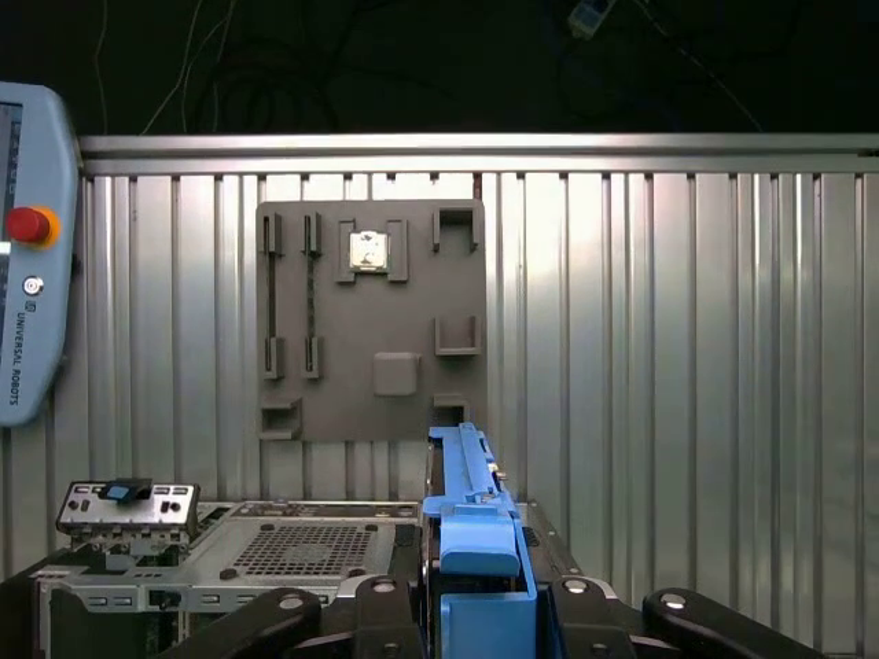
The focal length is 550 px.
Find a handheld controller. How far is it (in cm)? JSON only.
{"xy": [29, 249], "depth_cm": 45.7}
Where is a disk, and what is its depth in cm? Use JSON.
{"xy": [474, 530], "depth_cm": 12.6}
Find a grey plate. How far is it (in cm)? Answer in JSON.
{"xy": [371, 323], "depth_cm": 48.6}
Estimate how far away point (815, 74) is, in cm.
132.5
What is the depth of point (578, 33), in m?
1.314
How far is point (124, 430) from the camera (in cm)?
49.5
